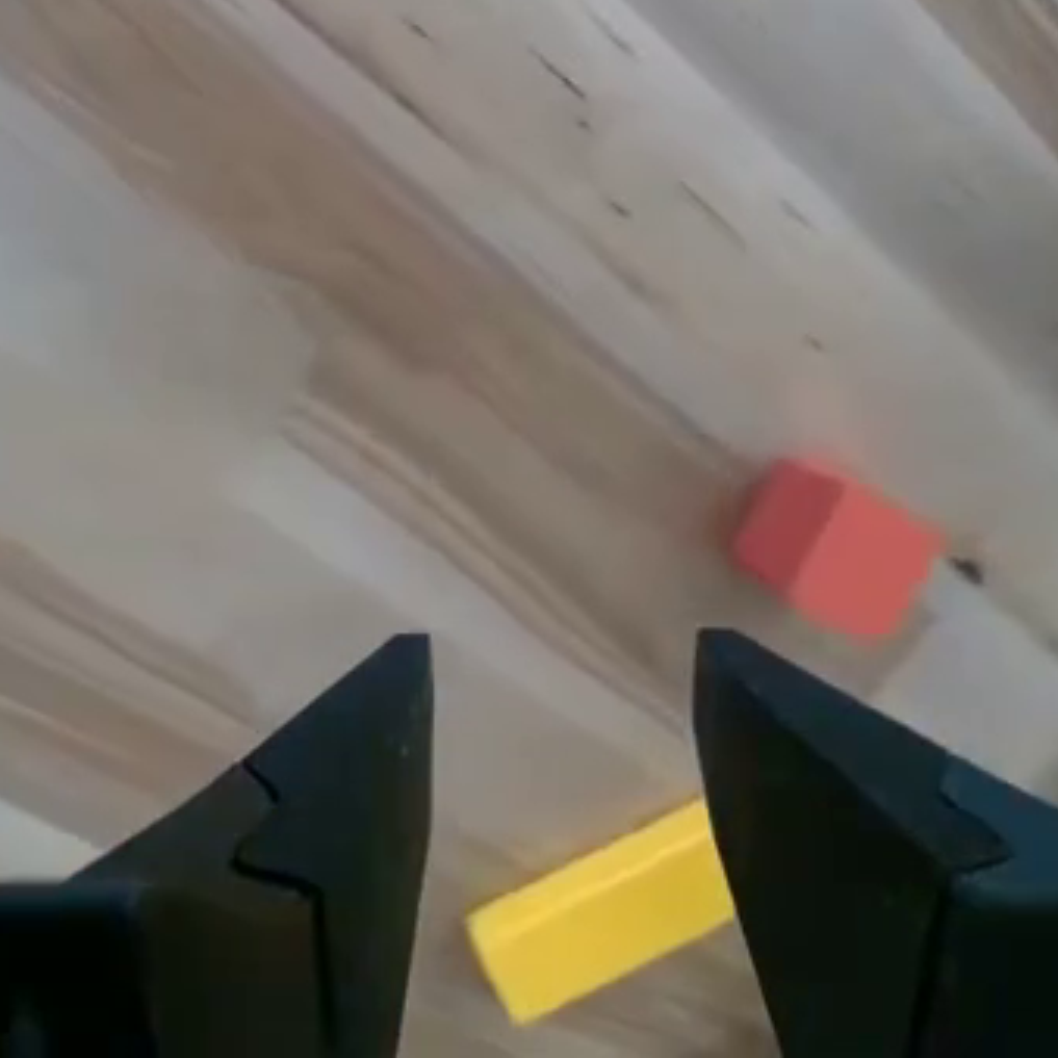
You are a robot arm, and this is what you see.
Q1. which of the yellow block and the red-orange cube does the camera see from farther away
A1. the yellow block

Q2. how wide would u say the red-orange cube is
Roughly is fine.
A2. 4 cm

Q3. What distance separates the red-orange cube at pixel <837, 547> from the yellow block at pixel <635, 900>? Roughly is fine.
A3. 10 cm

